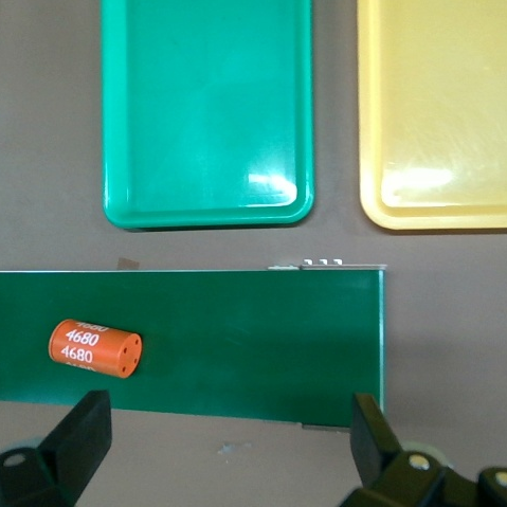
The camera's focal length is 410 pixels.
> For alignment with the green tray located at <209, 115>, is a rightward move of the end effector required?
No.
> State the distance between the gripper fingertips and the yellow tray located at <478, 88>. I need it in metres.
0.424 metres.
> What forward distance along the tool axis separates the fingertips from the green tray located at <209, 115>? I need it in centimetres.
34.8 centimetres.
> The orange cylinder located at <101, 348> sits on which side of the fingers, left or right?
Left.
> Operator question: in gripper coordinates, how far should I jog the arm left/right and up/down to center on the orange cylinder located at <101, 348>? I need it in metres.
Left by 0.148 metres / down by 0.062 metres.
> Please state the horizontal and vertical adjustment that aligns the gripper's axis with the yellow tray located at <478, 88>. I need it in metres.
Right by 0.241 metres / up by 0.202 metres.
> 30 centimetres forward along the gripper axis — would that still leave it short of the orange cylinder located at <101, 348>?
No.
